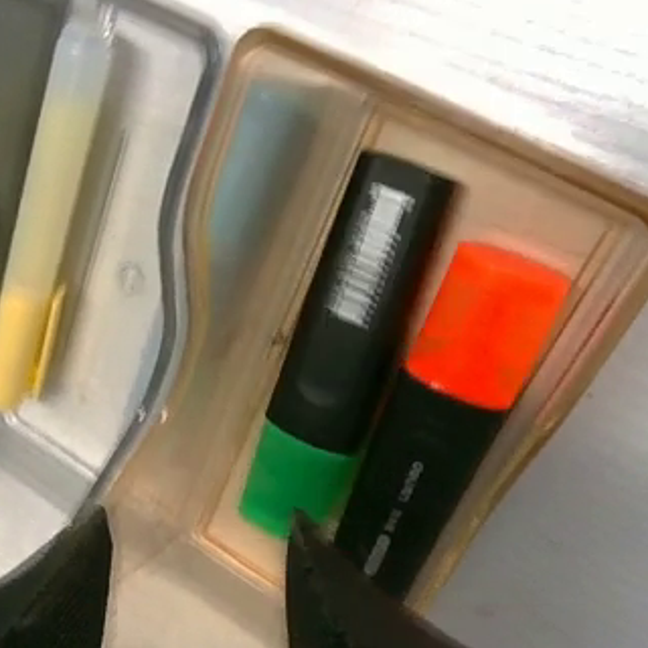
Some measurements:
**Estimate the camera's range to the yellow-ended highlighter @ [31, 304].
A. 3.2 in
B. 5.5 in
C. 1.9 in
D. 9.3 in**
D

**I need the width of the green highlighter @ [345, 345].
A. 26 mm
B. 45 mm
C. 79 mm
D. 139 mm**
A

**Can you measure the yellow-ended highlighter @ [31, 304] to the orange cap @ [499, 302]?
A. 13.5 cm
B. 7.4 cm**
A

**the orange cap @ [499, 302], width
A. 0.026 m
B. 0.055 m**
A

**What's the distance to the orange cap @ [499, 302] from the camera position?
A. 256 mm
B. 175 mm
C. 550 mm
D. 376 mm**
B

